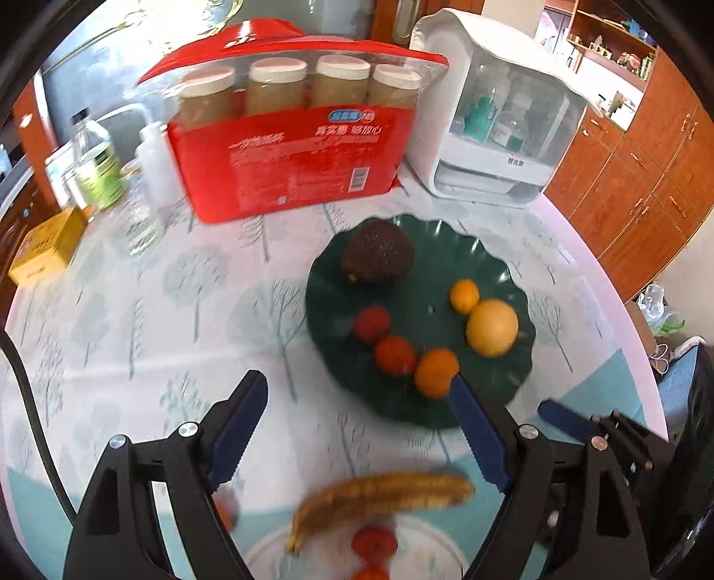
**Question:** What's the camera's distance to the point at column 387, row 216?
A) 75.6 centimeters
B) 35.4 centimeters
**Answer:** B

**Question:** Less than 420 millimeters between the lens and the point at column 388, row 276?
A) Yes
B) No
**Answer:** A

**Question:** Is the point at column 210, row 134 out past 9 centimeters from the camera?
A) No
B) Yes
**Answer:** B

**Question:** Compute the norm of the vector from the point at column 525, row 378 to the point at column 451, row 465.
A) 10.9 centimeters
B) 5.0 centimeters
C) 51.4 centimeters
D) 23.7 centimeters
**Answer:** A

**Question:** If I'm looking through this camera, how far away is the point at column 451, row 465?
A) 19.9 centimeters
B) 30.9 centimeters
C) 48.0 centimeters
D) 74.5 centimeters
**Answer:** A

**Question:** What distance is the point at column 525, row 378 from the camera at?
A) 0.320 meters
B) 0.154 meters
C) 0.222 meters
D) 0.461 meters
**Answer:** C

